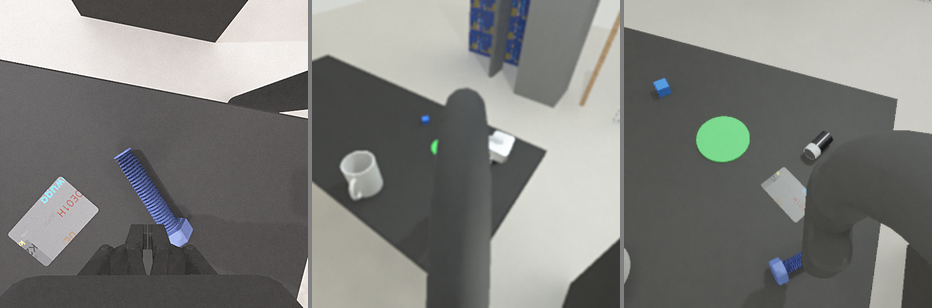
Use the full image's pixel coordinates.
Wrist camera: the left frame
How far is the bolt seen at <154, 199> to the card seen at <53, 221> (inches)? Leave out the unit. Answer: 4.4
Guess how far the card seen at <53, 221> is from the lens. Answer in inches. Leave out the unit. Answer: 10.3
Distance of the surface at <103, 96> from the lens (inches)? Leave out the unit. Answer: 9.8
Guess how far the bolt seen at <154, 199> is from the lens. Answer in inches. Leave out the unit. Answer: 9.4
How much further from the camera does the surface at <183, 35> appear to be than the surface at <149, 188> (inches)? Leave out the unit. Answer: 30.9
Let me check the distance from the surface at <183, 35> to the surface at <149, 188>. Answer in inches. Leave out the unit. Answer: 37.4
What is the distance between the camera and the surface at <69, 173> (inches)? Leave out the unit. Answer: 10.1
